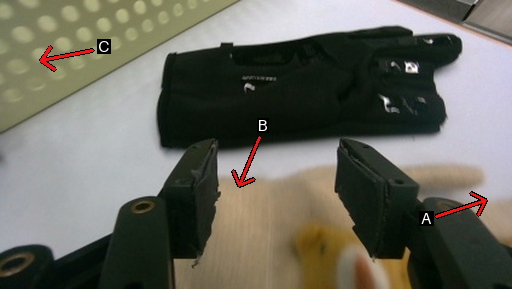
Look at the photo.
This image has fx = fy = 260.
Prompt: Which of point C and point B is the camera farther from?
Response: Point C.

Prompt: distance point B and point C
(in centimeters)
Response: ~15.9 cm.

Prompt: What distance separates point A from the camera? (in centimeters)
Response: ~14.5 cm.

